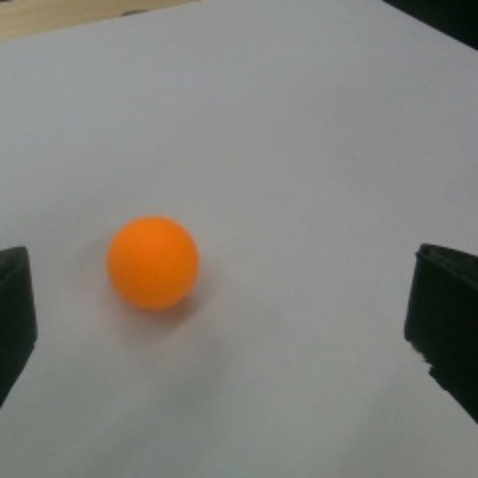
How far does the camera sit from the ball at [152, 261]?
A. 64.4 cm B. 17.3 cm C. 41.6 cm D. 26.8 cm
B
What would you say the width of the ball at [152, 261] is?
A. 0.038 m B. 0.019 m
A
